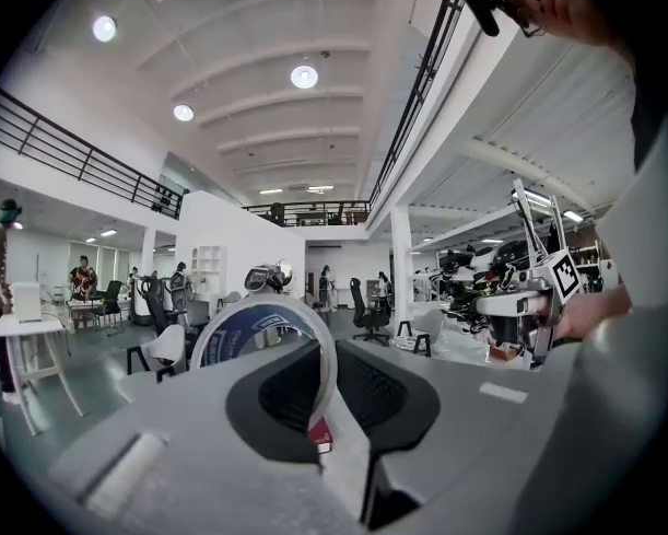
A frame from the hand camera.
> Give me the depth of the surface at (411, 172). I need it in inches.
76.1 in
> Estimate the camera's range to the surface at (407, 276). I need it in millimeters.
2708 mm
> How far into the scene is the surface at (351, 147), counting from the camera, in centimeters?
573.0 cm
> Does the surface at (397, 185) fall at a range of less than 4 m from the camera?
Yes
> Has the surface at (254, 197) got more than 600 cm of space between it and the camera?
Yes
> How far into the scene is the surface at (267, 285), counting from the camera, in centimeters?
220.9 cm
